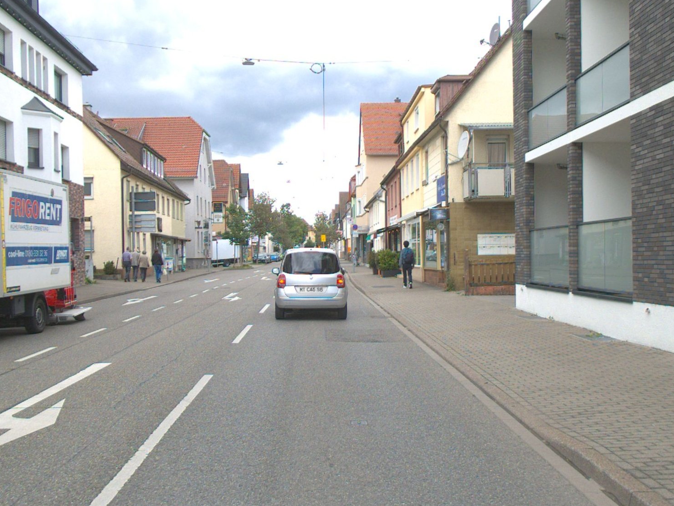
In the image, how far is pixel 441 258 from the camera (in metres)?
28.5

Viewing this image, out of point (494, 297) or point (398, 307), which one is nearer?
point (398, 307)

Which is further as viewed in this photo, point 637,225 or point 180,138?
point 180,138

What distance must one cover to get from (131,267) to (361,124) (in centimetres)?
4061

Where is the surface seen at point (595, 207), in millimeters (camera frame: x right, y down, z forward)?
(4871, -818, 13956)

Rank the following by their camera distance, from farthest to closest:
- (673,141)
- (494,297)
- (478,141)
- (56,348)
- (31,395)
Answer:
(478,141) → (494,297) → (56,348) → (673,141) → (31,395)

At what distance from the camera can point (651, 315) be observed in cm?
1089

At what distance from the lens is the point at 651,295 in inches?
426

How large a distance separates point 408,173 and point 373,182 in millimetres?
31734

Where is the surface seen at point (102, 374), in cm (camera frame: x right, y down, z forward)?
(-310, 153, 969)

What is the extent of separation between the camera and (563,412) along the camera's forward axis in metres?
7.11

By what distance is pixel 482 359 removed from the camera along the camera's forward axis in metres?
10.6

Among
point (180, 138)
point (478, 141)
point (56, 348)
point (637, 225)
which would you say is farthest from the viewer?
point (180, 138)

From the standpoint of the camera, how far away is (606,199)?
13959 millimetres

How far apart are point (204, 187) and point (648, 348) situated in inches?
2556

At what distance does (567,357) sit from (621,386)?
186 cm

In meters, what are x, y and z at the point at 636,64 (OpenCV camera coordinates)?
(4.52, -2.71, 11.19)

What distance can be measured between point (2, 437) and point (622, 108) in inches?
393

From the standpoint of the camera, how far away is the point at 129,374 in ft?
31.6

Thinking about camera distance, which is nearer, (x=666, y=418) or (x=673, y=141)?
(x=666, y=418)

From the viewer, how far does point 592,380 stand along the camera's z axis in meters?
8.54

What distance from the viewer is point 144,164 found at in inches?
1923

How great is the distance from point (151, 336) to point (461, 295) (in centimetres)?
1247
